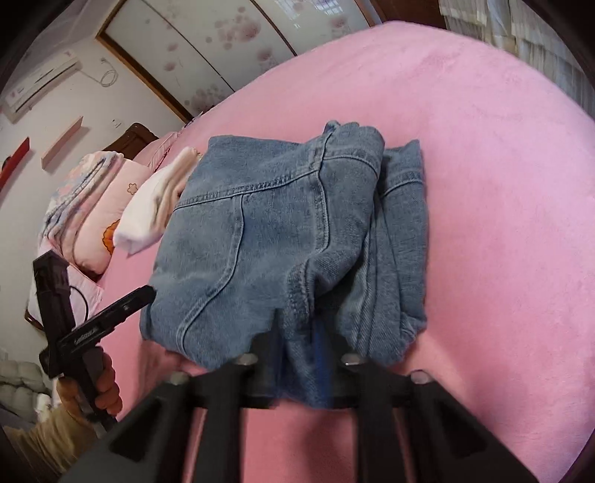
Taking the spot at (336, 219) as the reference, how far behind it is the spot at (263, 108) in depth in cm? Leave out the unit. 36.6
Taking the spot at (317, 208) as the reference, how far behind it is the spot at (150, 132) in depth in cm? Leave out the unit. 129.5
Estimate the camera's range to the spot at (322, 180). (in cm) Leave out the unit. 16.6
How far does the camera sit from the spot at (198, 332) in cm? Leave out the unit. 16.1
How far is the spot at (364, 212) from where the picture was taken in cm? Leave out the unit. 14.7
